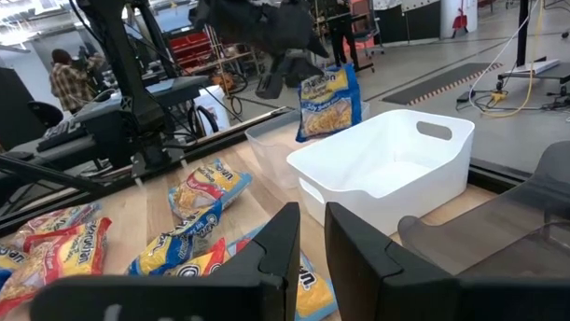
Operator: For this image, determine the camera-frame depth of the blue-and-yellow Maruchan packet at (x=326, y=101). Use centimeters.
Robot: 53.6 centimeters from the camera.
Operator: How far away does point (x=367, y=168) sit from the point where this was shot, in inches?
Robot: The camera is 19.0 inches from point (x=367, y=168).
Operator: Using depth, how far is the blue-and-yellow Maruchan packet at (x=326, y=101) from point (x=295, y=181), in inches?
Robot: Around 6.2 inches.
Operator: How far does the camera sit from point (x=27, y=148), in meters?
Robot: Maybe 1.164 meters.
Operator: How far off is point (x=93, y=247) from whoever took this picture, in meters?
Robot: Looks like 0.432 meters.
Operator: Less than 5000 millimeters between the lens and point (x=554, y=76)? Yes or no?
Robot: Yes.
